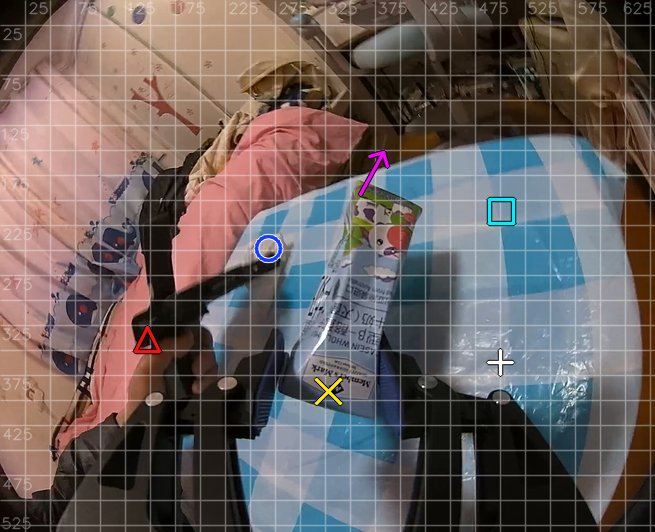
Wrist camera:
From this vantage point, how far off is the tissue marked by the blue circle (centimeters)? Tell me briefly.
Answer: Its depth is about 31.9cm.
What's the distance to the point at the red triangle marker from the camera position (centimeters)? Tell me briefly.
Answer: It's roughly 16.2cm from the lens.
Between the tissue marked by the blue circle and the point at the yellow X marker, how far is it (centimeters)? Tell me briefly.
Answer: Best guess: 25.0cm.
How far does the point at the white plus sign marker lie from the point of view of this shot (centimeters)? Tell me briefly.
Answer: Around 11.3cm.
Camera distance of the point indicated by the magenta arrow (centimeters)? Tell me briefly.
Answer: I'd say 105.4cm.
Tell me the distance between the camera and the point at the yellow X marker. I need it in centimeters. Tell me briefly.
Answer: Its depth is about 9.5cm.
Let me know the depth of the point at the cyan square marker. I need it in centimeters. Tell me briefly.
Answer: I'd estimate 15.8cm.
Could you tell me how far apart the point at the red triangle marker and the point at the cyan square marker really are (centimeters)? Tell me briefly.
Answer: Straight line: 30.0cm.
